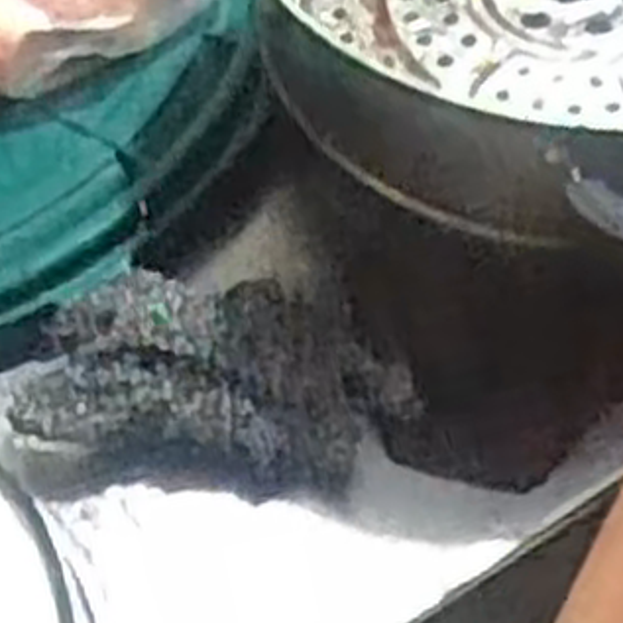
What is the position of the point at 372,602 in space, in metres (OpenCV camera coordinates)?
(0.021, 0.099, 0.545)

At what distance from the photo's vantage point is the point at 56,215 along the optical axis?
1.928 ft

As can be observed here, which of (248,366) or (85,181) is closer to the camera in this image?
(248,366)

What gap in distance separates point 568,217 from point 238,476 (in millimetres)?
151

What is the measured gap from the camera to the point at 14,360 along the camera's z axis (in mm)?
549

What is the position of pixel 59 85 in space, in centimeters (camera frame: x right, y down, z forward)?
(-10.2, -9.1, 61.9)

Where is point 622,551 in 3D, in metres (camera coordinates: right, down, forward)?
(0.071, 0.055, 0.364)

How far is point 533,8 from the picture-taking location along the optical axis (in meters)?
0.558

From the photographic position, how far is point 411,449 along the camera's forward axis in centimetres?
52.9

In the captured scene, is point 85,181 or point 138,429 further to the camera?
point 85,181

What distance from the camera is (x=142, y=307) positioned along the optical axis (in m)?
0.530

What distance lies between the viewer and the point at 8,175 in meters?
0.601

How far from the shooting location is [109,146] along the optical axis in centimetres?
60.6

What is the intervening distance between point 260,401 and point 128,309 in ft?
0.180

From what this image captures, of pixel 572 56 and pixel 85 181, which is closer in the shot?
pixel 572 56

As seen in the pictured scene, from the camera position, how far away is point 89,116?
24.20 inches

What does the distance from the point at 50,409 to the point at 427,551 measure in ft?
0.446

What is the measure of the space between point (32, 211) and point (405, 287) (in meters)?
0.149

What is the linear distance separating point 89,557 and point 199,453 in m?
0.055

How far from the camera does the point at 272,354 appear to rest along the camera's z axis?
52.7 centimetres
